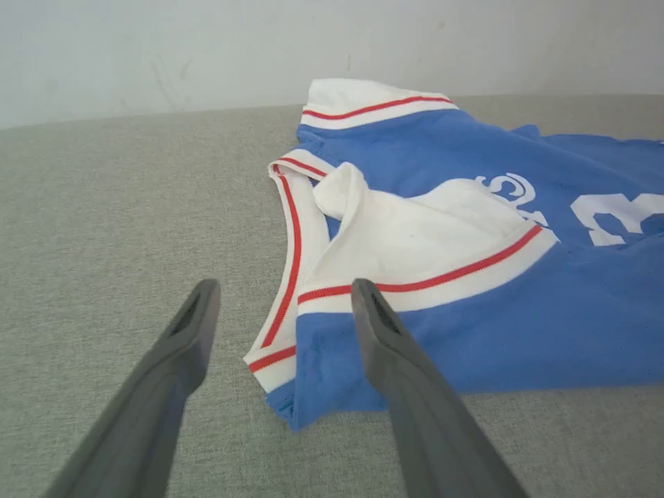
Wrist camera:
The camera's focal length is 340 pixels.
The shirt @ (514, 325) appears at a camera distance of 182 mm.
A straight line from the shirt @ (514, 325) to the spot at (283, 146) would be 226 mm long.
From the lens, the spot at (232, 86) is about 486 mm away.
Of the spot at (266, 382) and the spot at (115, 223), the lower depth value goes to the spot at (266, 382).
